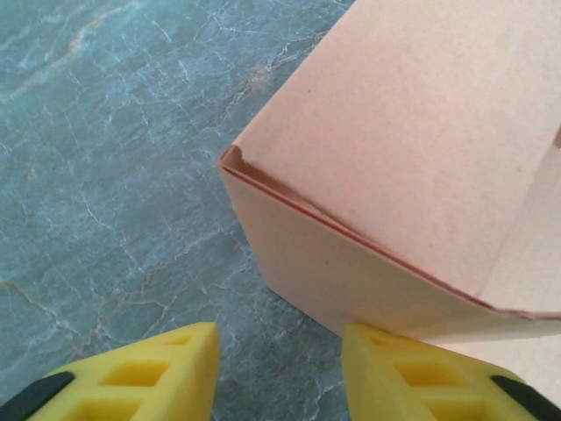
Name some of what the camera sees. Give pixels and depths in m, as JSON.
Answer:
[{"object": "box", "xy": [421, 132], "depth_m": 0.067}]

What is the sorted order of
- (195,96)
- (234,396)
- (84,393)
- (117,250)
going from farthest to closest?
(195,96) > (117,250) > (234,396) > (84,393)

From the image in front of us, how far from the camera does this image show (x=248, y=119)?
17.4 cm

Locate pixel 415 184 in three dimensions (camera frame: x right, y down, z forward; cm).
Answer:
(2.6, -0.5, 6.4)

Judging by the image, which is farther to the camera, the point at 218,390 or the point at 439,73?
the point at 218,390

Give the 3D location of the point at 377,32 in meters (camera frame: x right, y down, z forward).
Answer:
(0.023, -0.040, 0.076)

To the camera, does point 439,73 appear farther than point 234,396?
No

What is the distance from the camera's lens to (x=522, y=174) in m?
0.063

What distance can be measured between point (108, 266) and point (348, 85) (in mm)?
127

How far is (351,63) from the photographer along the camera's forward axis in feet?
0.243

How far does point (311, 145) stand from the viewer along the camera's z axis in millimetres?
68

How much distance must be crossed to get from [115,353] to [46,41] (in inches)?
8.31

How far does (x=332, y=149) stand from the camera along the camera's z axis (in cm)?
6.7

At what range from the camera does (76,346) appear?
13.7cm

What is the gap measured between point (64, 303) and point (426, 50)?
158 millimetres

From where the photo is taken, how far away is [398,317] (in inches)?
2.98

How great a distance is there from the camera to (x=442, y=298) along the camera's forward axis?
59 mm

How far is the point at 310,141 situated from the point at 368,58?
24 mm
